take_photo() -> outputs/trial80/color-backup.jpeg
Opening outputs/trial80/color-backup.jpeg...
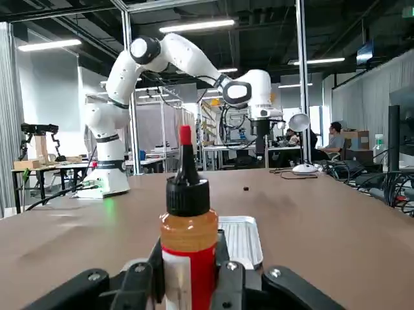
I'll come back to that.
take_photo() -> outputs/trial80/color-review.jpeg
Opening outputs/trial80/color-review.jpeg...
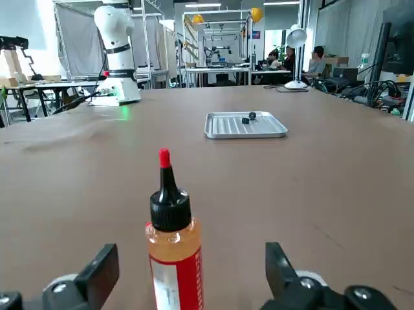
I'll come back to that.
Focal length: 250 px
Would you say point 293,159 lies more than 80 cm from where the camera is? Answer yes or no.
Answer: No.
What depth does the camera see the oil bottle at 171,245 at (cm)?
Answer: 13.5
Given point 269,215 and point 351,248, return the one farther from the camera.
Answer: point 269,215
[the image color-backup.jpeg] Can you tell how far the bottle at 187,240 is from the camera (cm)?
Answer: 11.3
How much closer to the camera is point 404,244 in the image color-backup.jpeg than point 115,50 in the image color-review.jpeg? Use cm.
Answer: 59.8
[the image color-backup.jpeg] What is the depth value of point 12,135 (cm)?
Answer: 317.0
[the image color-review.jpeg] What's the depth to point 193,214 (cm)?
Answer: 30.4
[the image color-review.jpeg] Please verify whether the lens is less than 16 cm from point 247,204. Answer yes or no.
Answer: No.
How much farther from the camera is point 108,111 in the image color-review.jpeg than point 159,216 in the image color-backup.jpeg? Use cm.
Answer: 27.7
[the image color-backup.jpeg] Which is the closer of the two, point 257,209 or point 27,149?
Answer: point 257,209
